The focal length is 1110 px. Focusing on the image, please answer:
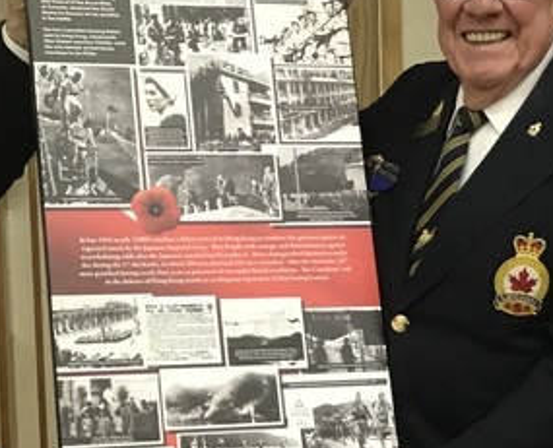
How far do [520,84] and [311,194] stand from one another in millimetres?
321

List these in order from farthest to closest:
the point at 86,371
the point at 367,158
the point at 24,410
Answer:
the point at 24,410, the point at 367,158, the point at 86,371

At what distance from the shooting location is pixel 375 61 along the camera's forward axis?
3.51 meters

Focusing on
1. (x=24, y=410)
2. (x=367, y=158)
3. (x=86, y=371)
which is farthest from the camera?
(x=24, y=410)

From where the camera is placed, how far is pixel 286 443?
145cm

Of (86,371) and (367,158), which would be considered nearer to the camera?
(86,371)

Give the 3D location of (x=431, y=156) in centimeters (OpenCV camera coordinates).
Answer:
(22, -10, 160)

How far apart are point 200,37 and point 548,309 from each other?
1.90ft

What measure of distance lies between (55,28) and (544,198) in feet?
2.20

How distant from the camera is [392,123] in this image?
5.57 ft

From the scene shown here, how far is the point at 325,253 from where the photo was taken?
152 cm

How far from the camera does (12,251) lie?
11.0 feet

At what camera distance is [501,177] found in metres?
1.49

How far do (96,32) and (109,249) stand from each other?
29 centimetres

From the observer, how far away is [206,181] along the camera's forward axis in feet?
4.87

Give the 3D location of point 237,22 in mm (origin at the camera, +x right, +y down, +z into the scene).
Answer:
(-54, -278, 1536)

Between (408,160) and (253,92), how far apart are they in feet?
0.84

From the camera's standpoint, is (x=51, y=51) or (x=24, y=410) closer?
(x=51, y=51)

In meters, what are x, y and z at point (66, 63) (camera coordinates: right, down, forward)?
(-0.27, -0.21, 1.43)

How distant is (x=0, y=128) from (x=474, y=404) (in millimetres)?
787

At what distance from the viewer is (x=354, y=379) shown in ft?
4.90

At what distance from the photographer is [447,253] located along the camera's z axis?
1488 mm
